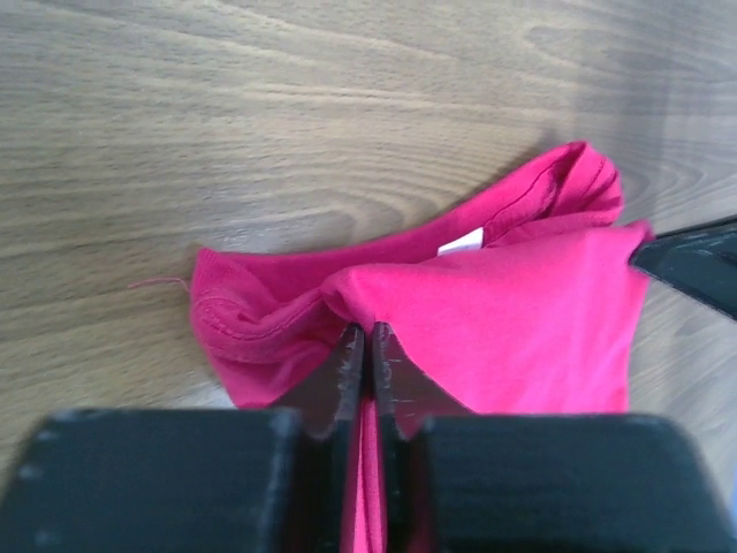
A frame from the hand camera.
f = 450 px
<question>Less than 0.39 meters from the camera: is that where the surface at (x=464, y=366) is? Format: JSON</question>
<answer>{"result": true}</answer>
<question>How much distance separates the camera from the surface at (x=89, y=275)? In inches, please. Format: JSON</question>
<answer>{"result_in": 4.7}</answer>
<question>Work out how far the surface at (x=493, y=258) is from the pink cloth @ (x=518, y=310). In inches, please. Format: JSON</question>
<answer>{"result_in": 0.9}</answer>
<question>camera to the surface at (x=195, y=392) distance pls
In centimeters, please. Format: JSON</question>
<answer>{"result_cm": 14.1}</answer>
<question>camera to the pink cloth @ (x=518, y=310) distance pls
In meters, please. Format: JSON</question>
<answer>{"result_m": 0.183}</answer>
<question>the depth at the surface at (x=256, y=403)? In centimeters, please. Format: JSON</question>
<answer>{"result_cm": 14.4}</answer>
